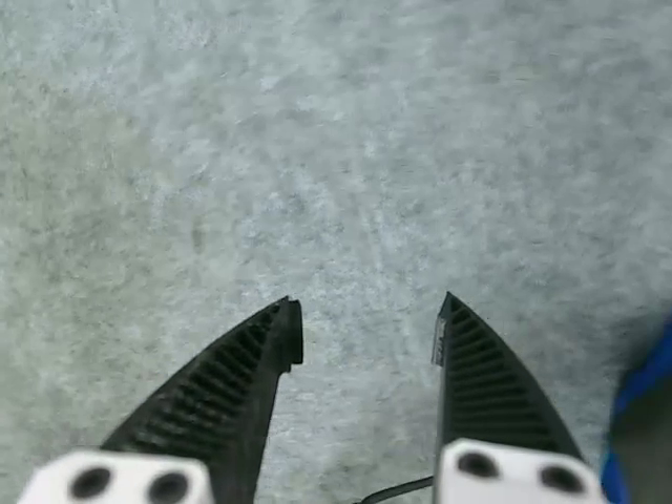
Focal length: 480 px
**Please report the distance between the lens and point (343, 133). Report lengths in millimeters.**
248

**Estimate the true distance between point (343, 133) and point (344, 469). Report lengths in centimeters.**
19.8

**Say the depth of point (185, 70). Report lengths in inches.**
9.8

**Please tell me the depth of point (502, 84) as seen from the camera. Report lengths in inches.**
9.3

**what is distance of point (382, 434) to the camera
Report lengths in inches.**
11.1

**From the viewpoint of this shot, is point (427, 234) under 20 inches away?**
Yes

